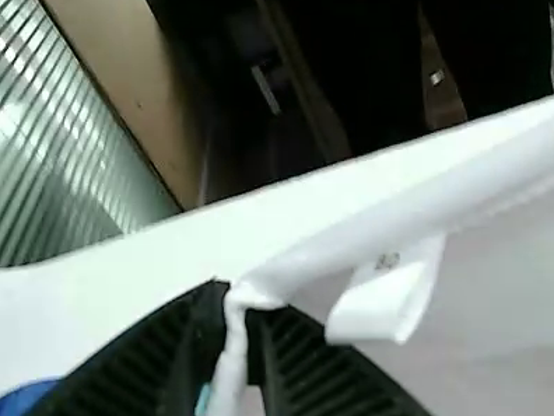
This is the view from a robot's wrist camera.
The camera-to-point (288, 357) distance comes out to 105 mm.
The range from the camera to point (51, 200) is 1015 mm.
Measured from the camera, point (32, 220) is 951 mm away.
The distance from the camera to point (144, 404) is 94 mm.
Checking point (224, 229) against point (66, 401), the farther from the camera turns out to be point (224, 229).
